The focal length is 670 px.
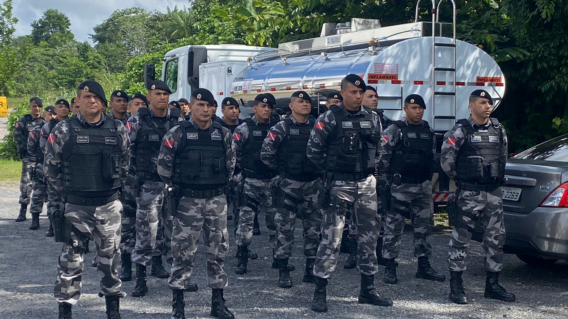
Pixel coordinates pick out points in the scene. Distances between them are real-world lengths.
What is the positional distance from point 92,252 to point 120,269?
1458 millimetres

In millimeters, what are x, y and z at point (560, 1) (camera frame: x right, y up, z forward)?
(4356, 2488, 10657)

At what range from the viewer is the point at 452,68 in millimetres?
9407

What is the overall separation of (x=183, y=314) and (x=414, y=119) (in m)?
3.33

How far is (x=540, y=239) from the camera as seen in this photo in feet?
20.2

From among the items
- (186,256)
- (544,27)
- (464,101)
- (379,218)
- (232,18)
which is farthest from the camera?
(232,18)

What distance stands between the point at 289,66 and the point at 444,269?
4.76m

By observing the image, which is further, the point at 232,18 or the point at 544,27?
the point at 232,18

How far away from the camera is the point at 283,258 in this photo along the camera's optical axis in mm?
6782

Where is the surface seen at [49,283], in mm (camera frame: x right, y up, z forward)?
(-2394, -1263, 6776)

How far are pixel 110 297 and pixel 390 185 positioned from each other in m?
3.29

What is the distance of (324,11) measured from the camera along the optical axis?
17.0m

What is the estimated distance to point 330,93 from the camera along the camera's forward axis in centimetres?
967

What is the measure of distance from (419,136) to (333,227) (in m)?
1.79

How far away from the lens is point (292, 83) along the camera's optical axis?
10519mm

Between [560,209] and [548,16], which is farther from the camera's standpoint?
[548,16]

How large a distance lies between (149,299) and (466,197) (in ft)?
10.1

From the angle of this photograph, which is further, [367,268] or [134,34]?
[134,34]

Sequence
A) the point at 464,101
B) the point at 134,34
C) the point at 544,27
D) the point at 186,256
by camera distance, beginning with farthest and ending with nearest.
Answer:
the point at 134,34 → the point at 544,27 → the point at 464,101 → the point at 186,256

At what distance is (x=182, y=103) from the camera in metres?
9.92

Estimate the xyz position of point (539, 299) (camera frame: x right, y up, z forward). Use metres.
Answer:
(2.34, -1.28, 6.14)

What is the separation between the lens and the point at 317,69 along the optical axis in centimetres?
1020

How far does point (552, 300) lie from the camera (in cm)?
607
